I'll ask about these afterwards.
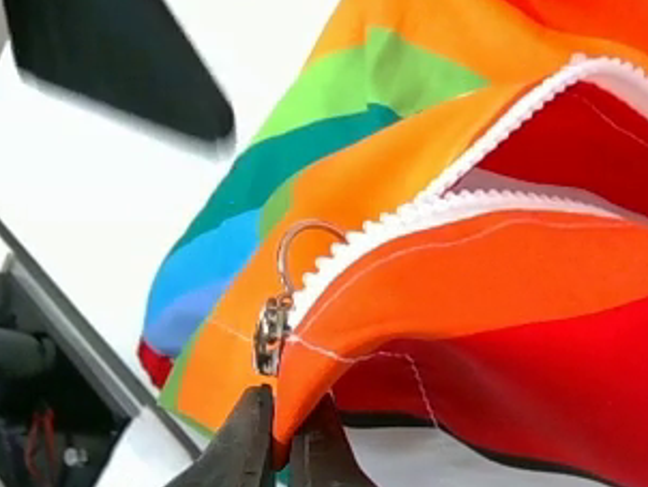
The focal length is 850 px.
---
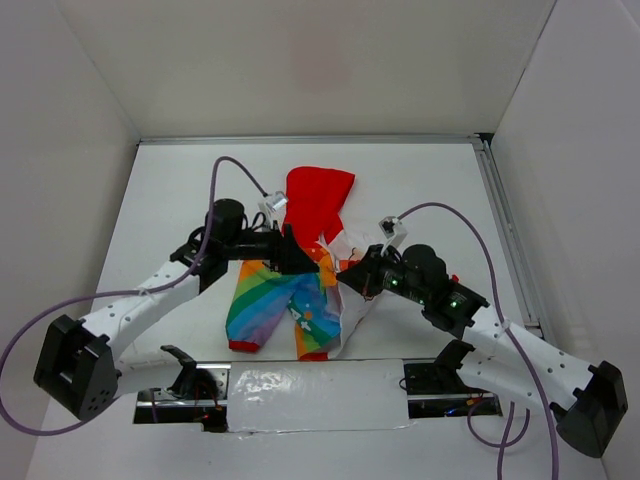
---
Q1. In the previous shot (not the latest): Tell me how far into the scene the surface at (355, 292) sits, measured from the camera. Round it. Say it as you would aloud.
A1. Thirteen centimetres.

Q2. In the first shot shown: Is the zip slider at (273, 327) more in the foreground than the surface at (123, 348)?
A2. Yep.

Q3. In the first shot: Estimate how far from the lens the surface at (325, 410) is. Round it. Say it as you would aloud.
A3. Thirteen centimetres.

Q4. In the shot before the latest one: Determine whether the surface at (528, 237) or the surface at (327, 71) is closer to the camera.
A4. The surface at (528, 237).

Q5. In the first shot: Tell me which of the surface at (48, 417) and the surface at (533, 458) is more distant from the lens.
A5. The surface at (48, 417).

